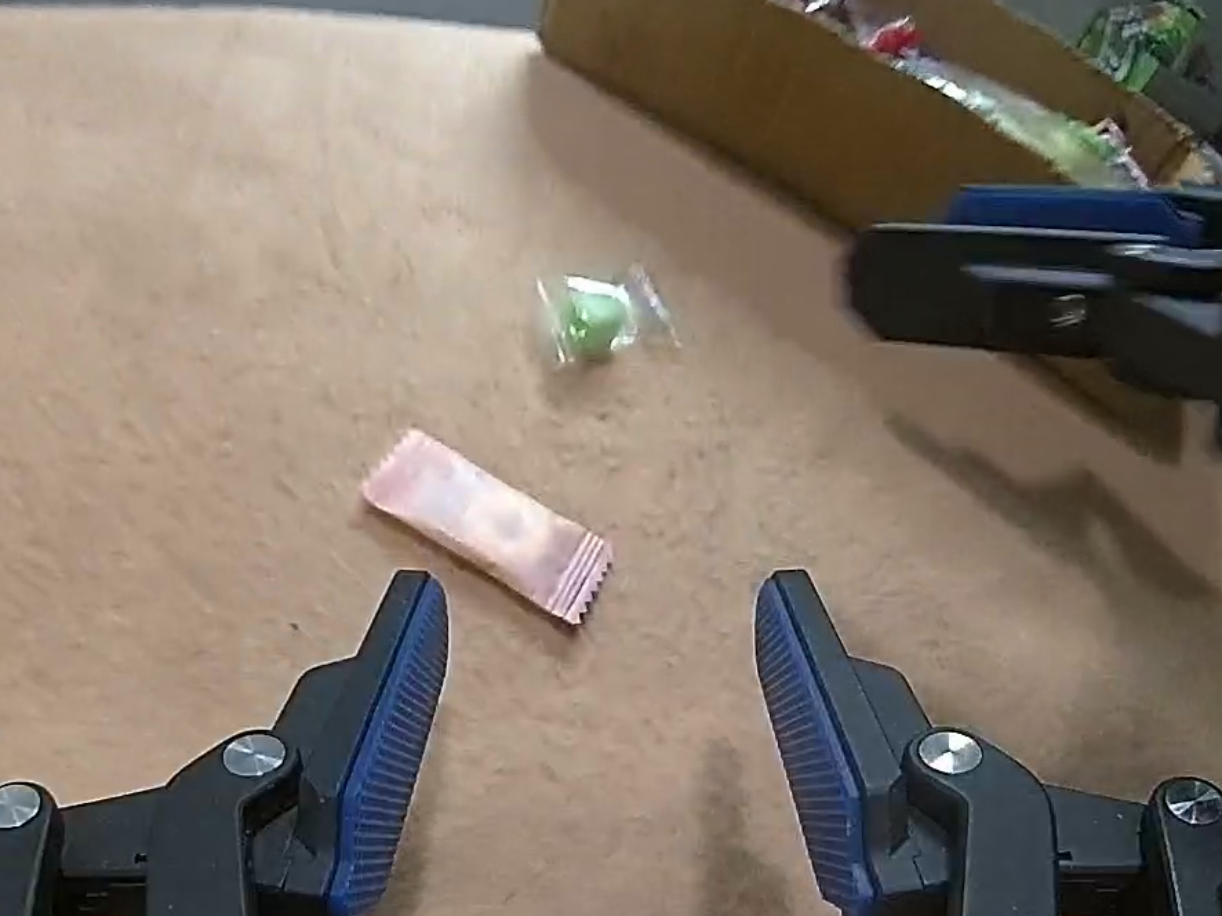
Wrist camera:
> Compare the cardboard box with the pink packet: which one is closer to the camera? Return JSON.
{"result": "pink packet"}
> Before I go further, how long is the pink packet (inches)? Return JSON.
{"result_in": 1.9}
